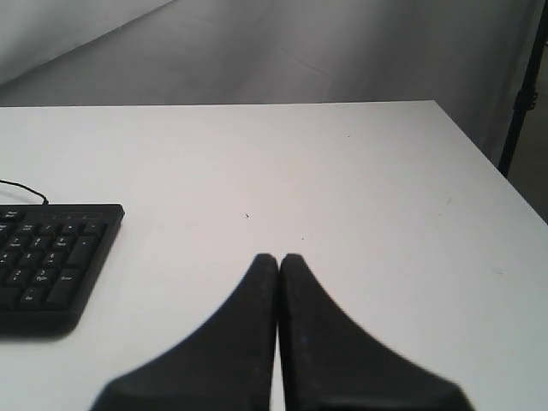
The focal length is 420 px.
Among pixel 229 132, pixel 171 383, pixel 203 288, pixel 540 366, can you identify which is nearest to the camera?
pixel 171 383

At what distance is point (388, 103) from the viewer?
2.251 feet

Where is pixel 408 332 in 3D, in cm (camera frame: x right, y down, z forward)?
(9.9, 10.7, 31.4)

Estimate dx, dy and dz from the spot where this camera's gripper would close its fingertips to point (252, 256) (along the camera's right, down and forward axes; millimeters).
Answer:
(-21, 28, 262)

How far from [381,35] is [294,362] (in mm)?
871

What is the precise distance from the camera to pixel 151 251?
1.275 ft

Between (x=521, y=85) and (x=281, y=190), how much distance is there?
0.723m

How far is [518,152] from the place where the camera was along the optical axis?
0.937m

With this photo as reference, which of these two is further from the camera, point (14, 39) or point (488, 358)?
point (14, 39)

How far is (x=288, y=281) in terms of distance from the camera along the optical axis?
0.098m

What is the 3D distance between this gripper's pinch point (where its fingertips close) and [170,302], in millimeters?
240

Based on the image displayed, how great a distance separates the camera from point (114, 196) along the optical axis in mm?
462

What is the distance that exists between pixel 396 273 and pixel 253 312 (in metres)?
0.307

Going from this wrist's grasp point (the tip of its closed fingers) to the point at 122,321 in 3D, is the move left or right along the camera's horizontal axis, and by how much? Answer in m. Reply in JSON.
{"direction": "left", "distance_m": 0.116}

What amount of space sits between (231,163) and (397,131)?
0.805 feet

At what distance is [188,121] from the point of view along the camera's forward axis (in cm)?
63.0

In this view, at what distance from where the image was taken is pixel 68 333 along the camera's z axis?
1.026 feet

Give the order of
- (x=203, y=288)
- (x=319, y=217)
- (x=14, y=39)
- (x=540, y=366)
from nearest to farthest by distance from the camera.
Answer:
(x=540, y=366), (x=203, y=288), (x=319, y=217), (x=14, y=39)

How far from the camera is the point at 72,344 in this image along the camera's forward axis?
0.306 metres

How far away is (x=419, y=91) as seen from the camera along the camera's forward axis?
0.910m

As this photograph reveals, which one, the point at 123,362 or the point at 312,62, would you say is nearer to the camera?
the point at 123,362

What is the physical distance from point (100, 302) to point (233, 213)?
151 millimetres

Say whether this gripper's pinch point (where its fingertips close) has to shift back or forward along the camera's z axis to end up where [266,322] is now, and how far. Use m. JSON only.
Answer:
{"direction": "back", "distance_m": 0.041}

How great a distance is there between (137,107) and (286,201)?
13.66 inches

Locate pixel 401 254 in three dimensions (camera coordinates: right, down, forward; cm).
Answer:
(11.6, 6.0, 38.4)

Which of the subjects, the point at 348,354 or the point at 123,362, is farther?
the point at 123,362

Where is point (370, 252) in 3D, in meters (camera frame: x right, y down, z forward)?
(0.089, 0.059, 0.387)
